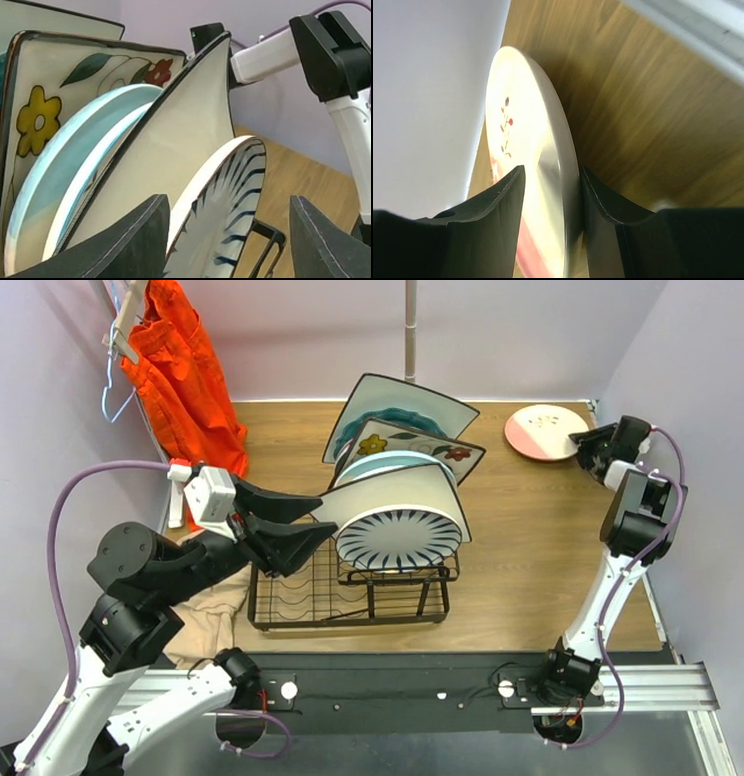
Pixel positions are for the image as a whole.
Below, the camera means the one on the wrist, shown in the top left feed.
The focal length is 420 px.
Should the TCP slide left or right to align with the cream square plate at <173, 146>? left
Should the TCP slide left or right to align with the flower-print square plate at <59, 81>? left
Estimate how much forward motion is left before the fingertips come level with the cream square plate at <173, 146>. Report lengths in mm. 101
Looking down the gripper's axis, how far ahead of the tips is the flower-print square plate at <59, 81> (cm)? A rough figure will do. 14
